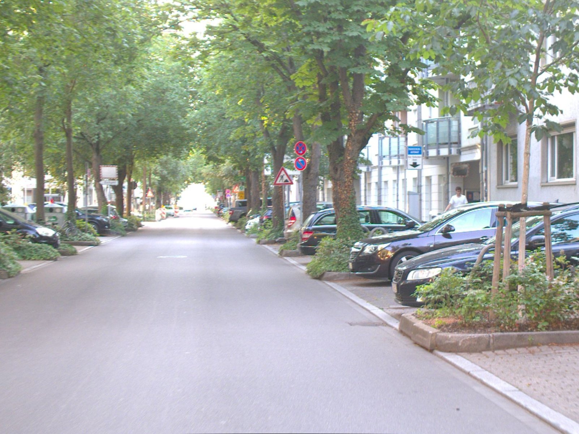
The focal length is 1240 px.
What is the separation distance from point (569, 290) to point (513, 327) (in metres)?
0.71

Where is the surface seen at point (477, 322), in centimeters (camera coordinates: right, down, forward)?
(201, 112, 1333)

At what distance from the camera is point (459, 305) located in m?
13.3

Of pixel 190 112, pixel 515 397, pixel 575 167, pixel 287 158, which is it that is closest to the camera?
pixel 515 397

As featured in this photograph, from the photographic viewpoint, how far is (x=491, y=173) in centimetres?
3972

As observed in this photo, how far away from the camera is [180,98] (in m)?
64.4

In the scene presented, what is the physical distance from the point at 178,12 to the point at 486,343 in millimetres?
23137

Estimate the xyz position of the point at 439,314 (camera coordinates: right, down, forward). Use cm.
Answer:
(181, 116, 1497)

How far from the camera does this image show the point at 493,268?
15345 mm

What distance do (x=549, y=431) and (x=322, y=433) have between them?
5.50ft

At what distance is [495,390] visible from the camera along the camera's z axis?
1062 cm

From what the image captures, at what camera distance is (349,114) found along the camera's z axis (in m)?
26.5

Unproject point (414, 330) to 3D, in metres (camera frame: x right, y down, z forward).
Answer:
(1.50, 1.34, 14.80)

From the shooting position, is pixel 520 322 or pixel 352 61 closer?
pixel 520 322

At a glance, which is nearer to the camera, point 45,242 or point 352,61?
point 352,61

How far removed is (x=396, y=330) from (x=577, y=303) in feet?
9.88

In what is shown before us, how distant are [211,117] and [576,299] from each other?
160ft

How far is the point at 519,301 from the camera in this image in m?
13.1

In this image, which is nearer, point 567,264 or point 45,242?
point 567,264

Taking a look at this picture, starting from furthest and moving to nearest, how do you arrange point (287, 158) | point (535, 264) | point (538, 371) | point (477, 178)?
point (287, 158) → point (477, 178) → point (535, 264) → point (538, 371)

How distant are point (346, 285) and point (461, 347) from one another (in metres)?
10.7

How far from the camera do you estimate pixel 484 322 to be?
1395 cm

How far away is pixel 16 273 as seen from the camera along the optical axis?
86.9ft
